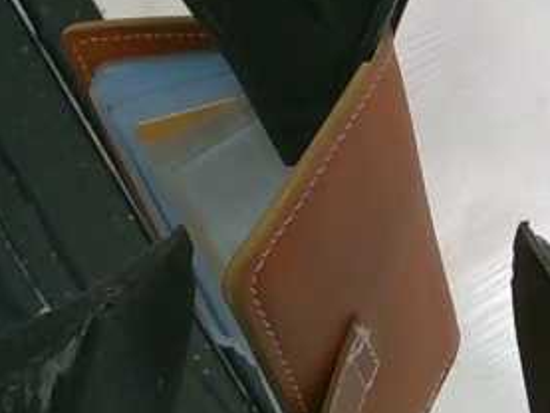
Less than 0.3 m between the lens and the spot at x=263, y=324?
Yes
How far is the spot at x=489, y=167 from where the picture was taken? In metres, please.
Approximately 0.416 m
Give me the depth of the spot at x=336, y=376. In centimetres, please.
Approximately 15.7 cm
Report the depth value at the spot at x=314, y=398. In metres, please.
Approximately 0.153 m
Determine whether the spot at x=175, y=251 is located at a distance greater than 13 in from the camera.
No
